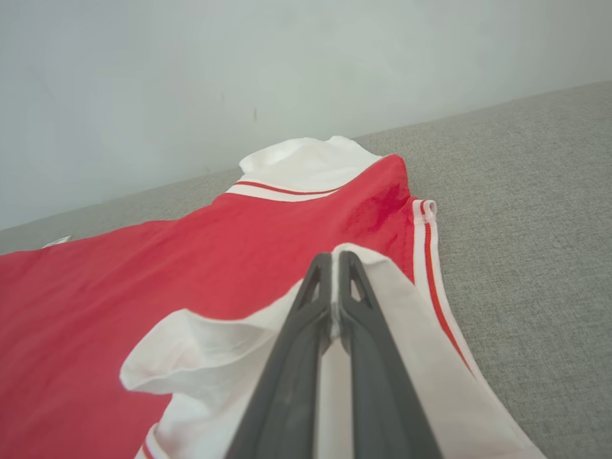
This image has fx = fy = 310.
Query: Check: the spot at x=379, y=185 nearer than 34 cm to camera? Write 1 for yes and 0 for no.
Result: 1
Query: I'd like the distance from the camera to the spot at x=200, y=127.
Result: Estimated at 50.1 cm.
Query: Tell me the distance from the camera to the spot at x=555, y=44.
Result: That's 36.3 cm.
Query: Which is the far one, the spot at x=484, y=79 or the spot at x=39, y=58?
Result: Looks like the spot at x=39, y=58.
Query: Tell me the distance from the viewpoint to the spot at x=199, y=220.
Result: Roughly 27.7 cm from the viewpoint.
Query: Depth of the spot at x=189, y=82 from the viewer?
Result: Close to 46.1 cm.
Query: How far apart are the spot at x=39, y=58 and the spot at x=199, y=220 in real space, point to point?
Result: About 39.4 cm, straight-line.
